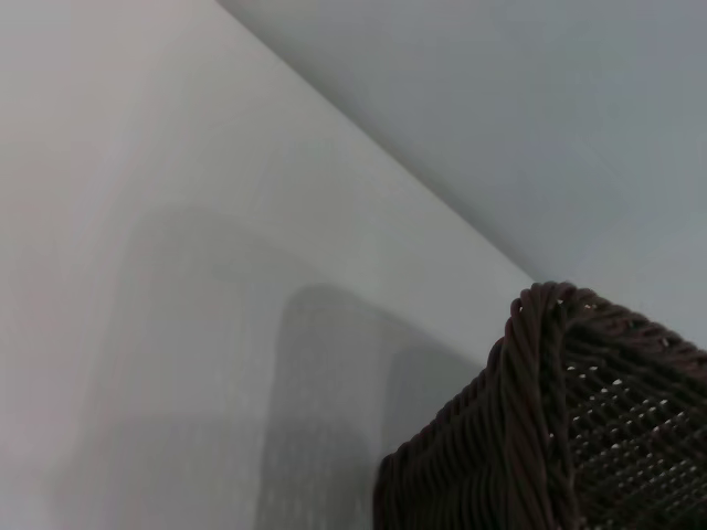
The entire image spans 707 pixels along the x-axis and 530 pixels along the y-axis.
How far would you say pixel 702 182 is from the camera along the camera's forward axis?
383 mm

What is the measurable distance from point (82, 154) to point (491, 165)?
250mm

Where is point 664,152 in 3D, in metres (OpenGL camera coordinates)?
(0.174, 0.063, -0.372)

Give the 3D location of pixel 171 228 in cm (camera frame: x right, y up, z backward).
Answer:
(-6.1, 1.4, -23.6)

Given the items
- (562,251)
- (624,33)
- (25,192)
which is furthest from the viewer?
(562,251)

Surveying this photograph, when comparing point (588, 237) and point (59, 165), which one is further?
point (588, 237)

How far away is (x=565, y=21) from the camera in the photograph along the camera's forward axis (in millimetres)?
321

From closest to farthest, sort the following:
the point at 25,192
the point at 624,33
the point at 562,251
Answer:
the point at 25,192 < the point at 624,33 < the point at 562,251

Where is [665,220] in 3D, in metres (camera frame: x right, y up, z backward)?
(0.193, 0.029, -0.411)

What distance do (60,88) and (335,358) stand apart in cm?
13.7

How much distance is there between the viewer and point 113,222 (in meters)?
0.220

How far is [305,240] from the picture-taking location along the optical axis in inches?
11.15

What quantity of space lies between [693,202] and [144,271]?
0.324 m

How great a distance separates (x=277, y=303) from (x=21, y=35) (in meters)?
0.124

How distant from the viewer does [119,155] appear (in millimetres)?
236

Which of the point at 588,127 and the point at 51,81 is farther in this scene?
the point at 588,127

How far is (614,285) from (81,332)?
1.239ft

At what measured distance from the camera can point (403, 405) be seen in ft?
0.943

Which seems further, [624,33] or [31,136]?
[624,33]

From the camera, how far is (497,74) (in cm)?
35.3

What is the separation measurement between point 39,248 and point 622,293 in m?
0.395

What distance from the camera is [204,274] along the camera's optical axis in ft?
0.772

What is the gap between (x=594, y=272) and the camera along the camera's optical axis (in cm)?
45.9
